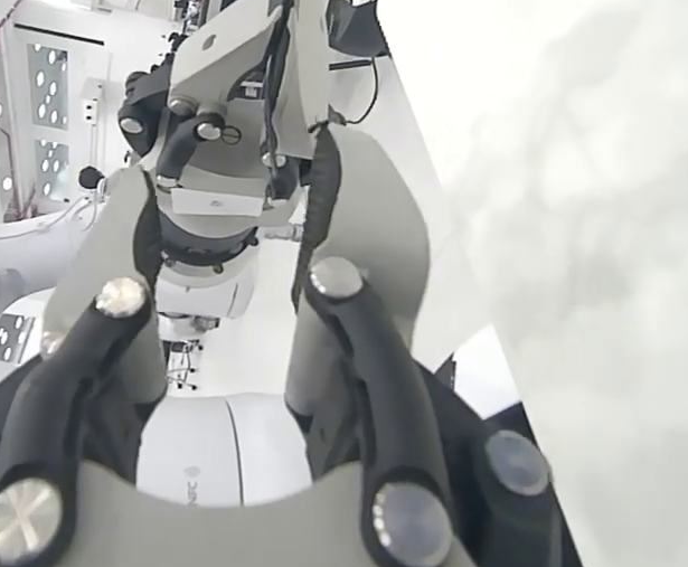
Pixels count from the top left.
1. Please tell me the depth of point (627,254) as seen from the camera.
10.3 inches
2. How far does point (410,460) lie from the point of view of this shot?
2.7 inches
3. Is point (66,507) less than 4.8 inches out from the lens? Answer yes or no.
Yes
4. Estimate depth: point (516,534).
2.9 inches
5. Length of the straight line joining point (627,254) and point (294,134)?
7.1 inches
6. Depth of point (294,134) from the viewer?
5.8 inches
